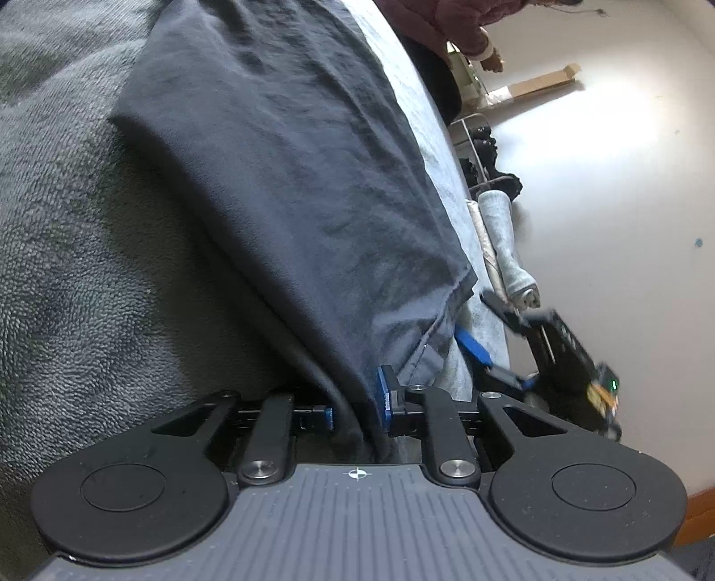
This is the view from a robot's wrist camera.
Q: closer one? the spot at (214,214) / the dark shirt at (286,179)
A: The spot at (214,214)
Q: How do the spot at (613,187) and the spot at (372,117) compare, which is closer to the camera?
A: The spot at (372,117)
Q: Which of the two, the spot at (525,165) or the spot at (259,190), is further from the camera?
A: The spot at (525,165)
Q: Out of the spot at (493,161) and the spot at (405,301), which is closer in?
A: The spot at (405,301)
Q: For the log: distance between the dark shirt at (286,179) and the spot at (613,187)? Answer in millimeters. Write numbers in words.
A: One thousand seven hundred eighty-eight millimetres
